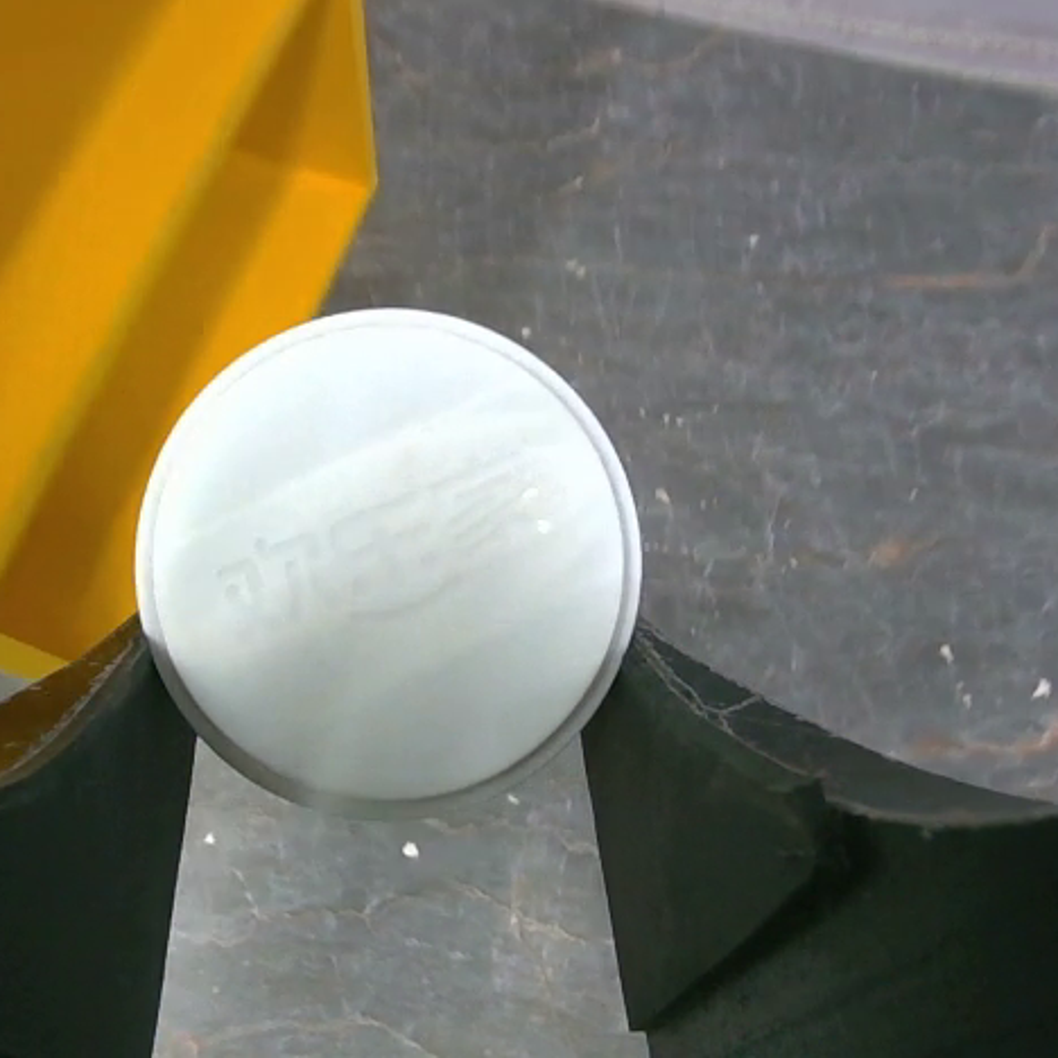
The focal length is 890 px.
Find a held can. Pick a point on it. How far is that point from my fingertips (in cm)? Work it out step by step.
Where the fingertips would meet: at (391, 618), depth ≈ 14.9 cm
Held can: at (387, 557), depth ≈ 11.1 cm
Ahead = object depth − fingertip depth = 11.1 − 14.9 = -3.8 cm
Right of the fingertips ≈ 0.0 cm
Down from the fingertips ≈ -1.2 cm
Distance = √(ahead² + right² + down²) = √((-3.8)² + 0.0² + (-1.2)²) = 4.0 cm
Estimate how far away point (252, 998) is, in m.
0.405
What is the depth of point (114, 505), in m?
0.471
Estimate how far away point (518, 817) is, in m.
0.427
